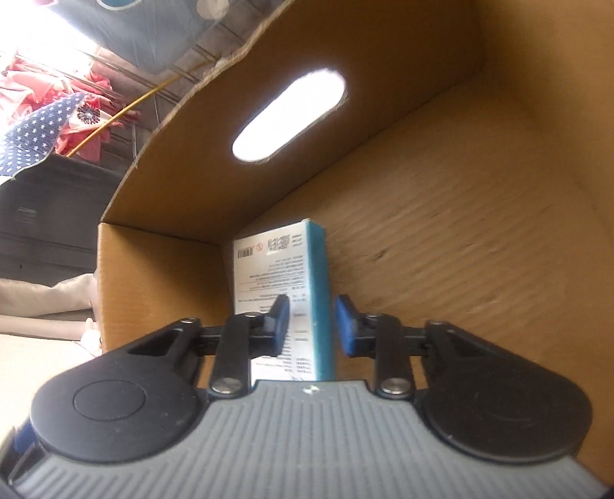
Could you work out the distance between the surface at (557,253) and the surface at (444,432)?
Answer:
around 0.122m
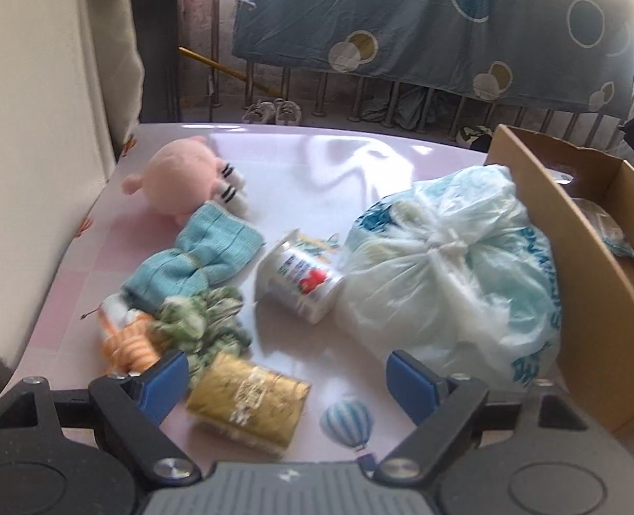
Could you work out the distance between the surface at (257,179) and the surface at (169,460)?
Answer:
around 0.463m
